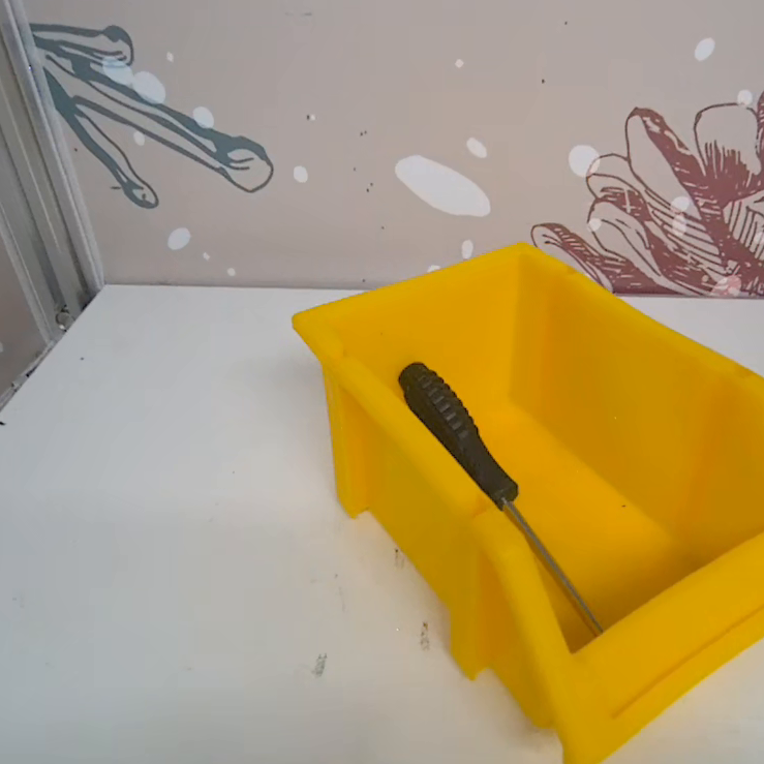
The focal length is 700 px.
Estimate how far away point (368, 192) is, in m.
0.467
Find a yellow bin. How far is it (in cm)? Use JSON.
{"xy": [647, 444], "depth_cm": 28.7}
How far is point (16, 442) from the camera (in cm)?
35.7
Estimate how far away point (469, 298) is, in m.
0.314
